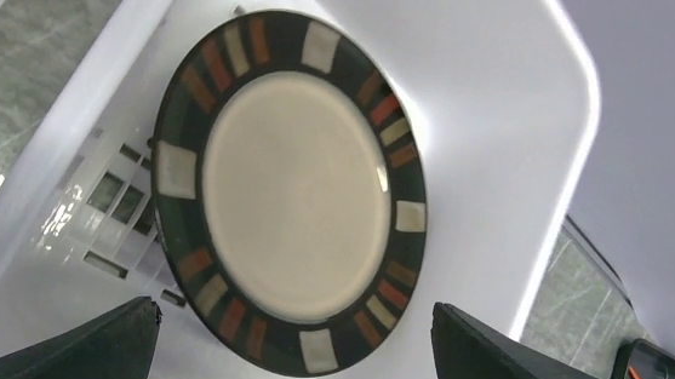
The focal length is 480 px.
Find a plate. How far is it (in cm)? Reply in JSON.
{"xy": [289, 188], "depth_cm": 30.3}
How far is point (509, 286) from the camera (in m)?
0.312
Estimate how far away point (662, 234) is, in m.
0.588
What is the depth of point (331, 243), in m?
0.324
